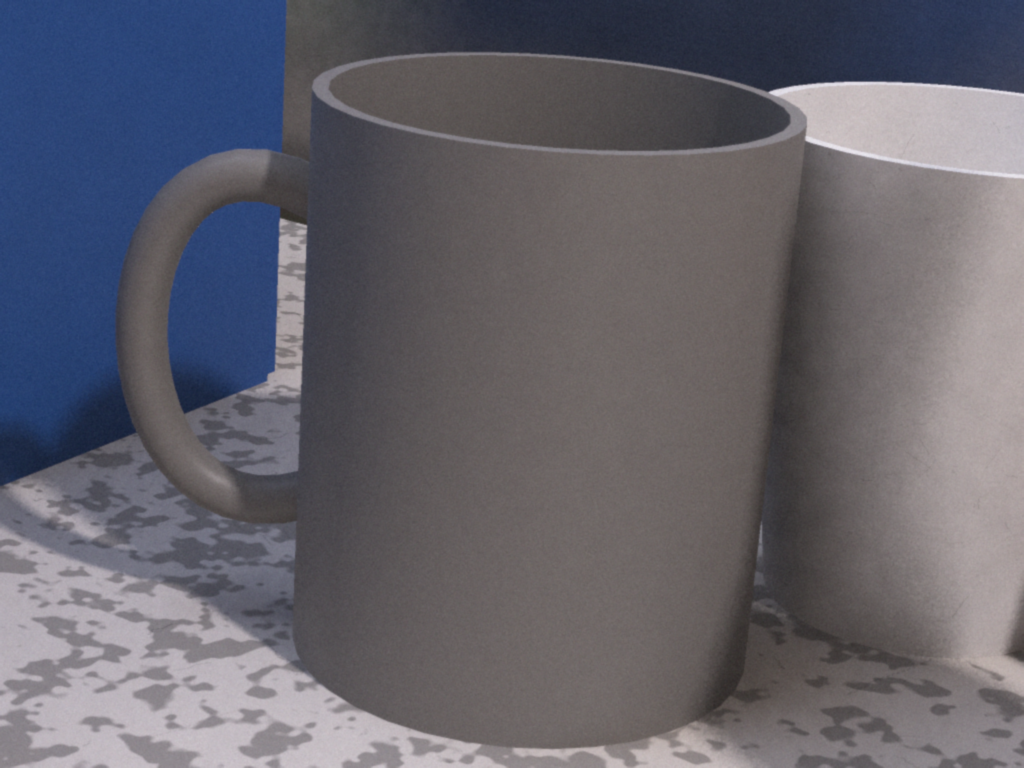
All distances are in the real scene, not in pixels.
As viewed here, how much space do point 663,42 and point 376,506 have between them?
0.333m

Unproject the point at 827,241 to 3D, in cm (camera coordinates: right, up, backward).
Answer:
(6.1, 2.7, -39.5)

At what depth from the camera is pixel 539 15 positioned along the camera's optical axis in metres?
0.691

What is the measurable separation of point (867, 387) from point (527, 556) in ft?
0.271

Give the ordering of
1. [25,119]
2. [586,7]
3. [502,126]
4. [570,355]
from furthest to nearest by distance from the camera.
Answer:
1. [586,7]
2. [25,119]
3. [502,126]
4. [570,355]

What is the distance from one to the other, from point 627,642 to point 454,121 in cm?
11.6

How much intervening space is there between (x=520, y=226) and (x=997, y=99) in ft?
0.523

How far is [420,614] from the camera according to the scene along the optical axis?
36.9cm

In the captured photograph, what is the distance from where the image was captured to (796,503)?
1.390ft

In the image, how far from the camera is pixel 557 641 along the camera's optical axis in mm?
366

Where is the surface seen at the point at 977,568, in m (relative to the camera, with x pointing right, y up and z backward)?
(0.093, -0.037, -0.411)

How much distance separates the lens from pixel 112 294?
490 mm

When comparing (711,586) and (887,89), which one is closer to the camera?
(711,586)

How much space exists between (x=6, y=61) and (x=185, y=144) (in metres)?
0.066

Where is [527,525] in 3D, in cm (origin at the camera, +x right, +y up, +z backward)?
(0.3, -2.5, -35.9)

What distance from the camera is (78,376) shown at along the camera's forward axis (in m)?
0.486

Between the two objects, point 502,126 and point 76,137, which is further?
point 76,137

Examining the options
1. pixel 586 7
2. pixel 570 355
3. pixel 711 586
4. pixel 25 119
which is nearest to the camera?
pixel 570 355

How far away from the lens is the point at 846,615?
1.387 feet

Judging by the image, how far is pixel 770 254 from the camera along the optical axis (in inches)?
14.35

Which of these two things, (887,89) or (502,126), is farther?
(887,89)

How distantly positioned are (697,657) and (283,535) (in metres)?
0.114

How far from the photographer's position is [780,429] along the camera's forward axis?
42.3 centimetres
